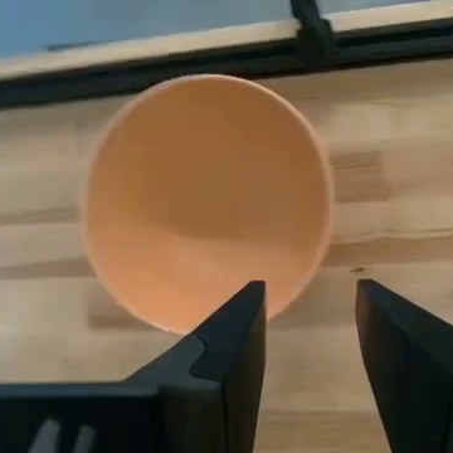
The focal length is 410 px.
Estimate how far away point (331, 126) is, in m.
0.302
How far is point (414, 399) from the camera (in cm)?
7.2
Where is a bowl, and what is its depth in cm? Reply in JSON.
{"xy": [209, 200], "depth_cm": 30.5}
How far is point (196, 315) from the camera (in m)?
0.251
